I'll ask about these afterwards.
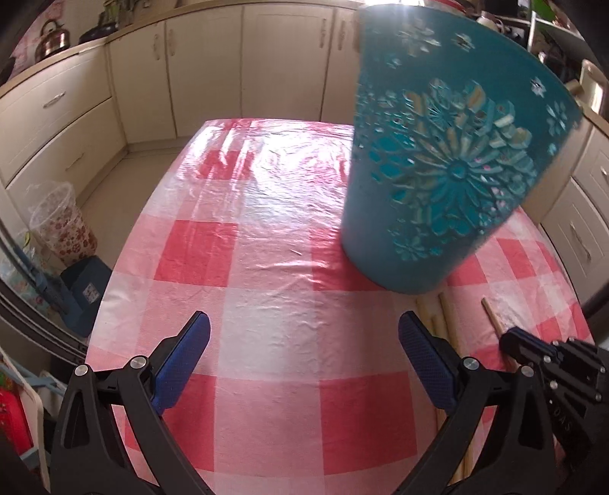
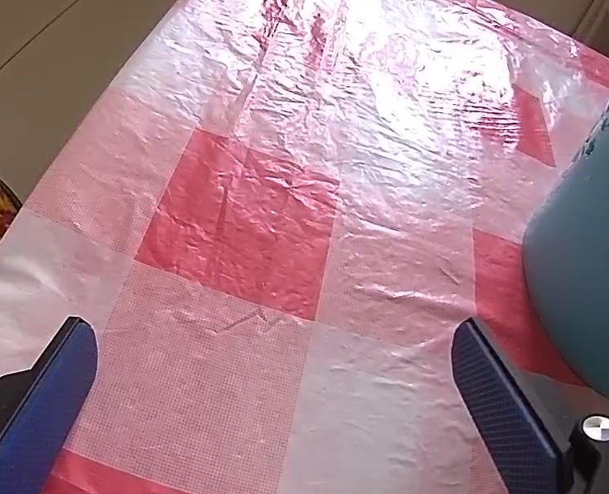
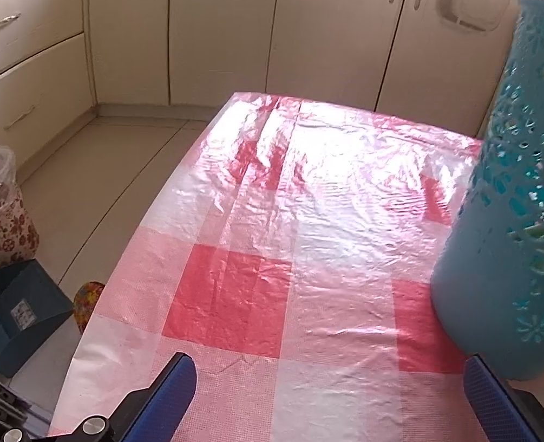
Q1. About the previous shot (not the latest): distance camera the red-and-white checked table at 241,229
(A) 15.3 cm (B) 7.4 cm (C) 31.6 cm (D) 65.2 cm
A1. A

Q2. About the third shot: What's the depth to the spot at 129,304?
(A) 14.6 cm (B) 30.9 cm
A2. A

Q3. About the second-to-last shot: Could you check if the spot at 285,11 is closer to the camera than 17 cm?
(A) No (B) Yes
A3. A

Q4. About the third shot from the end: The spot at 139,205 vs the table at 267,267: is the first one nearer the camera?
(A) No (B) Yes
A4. A

